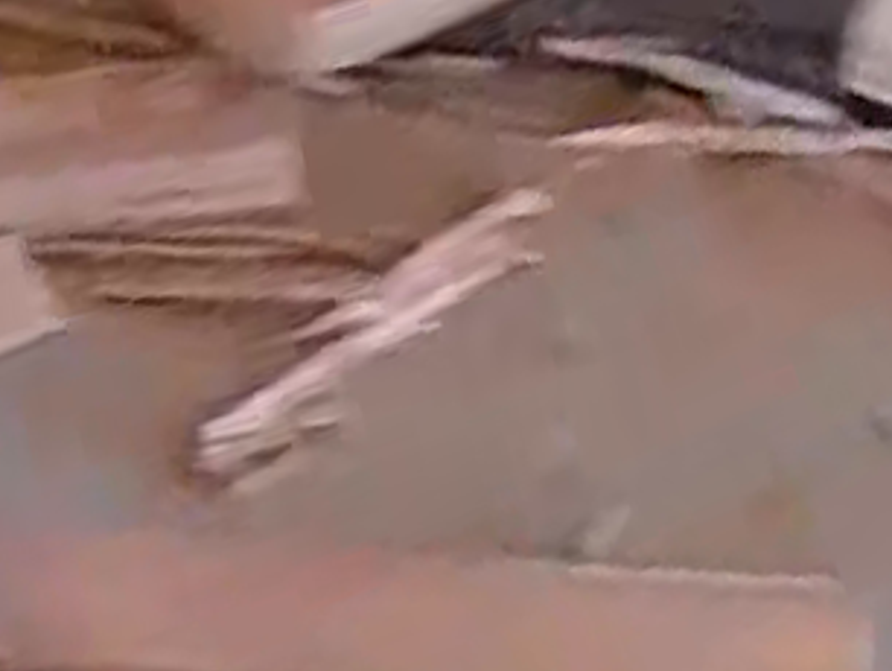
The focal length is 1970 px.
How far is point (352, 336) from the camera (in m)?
0.69
